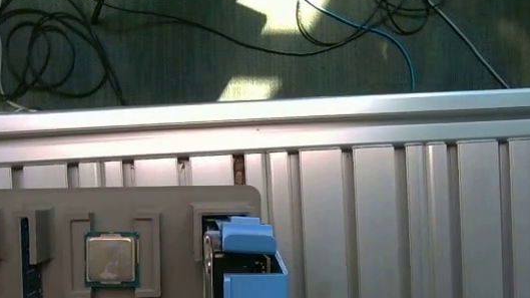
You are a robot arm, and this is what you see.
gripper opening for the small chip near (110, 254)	0.033 m
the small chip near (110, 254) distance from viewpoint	0.266 m
